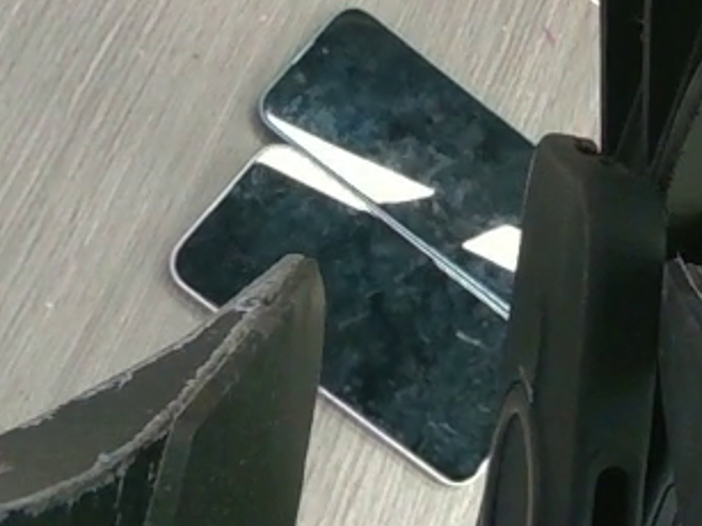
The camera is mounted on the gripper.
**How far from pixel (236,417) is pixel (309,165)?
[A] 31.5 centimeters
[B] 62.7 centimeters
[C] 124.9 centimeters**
A

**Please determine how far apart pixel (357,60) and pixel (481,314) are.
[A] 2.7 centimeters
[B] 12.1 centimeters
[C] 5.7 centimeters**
B

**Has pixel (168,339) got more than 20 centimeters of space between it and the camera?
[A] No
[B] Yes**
B

